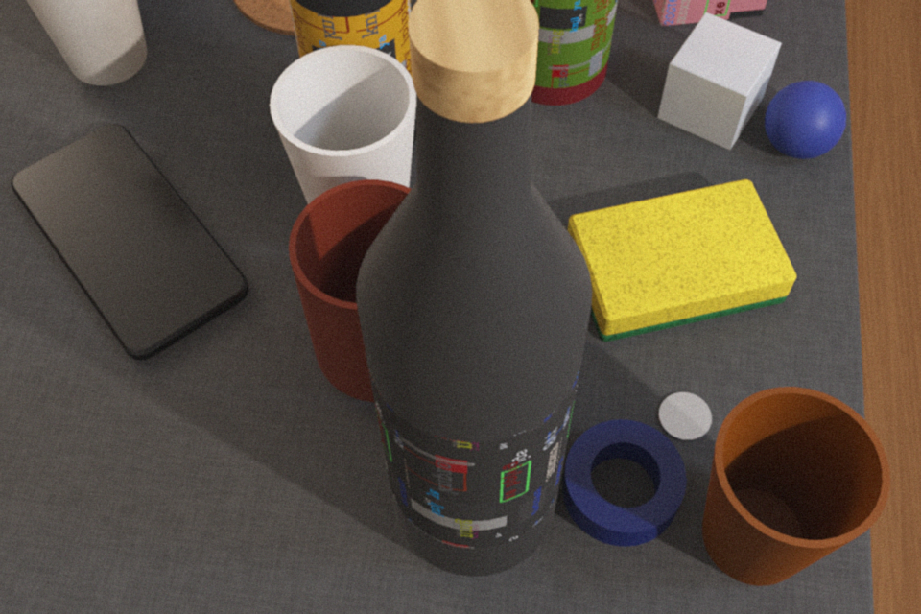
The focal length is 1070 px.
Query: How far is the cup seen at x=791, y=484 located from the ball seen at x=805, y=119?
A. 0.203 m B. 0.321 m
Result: A
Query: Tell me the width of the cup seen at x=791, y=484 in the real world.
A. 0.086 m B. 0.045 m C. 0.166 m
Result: A
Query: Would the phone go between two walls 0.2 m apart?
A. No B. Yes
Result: B
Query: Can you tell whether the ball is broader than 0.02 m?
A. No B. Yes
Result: B
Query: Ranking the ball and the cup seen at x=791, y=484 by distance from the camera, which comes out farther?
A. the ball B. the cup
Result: A
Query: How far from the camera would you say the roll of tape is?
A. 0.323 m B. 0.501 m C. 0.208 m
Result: B
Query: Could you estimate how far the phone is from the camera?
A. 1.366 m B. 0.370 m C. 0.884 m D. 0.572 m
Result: D
